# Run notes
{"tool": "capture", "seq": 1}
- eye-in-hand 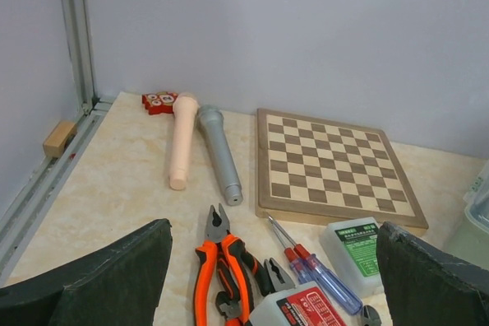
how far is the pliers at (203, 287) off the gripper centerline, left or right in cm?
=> left 8 cm
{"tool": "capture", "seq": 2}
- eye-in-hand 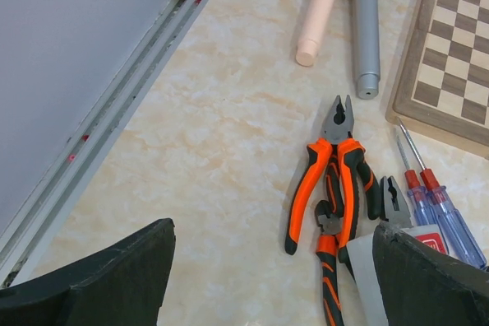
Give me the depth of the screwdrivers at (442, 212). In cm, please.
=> 39 cm
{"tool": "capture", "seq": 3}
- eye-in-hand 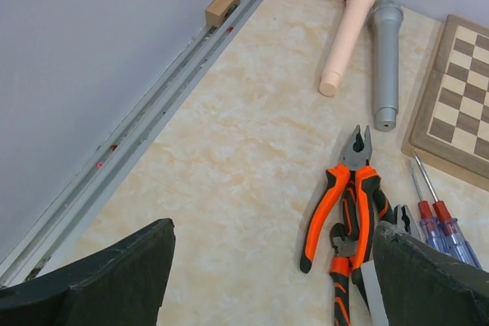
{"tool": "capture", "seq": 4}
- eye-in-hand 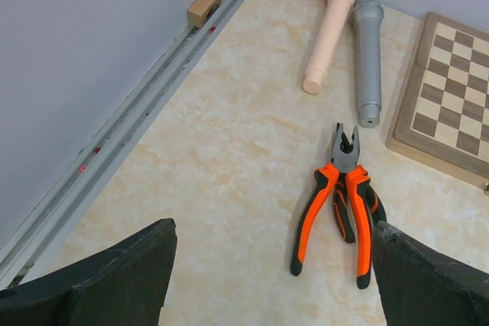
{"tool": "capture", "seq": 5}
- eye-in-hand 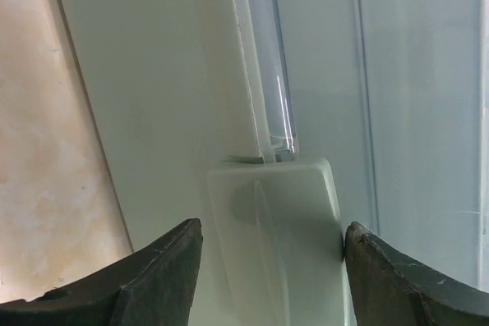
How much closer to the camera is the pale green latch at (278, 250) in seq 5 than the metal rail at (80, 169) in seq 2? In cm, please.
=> 26 cm
